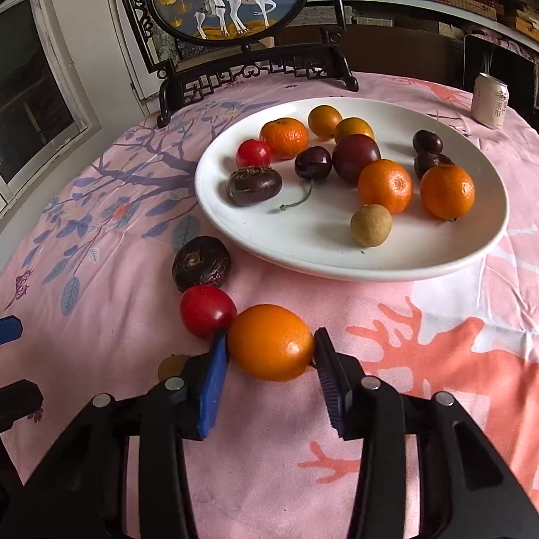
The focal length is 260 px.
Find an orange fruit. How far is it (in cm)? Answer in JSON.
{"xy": [271, 343], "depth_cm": 10.4}
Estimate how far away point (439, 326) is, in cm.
11.8
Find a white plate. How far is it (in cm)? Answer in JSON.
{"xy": [308, 238], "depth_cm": 16.1}
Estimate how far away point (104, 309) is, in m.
0.164
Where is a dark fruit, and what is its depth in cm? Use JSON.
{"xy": [202, 261], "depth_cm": 14.9}
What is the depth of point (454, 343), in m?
0.110
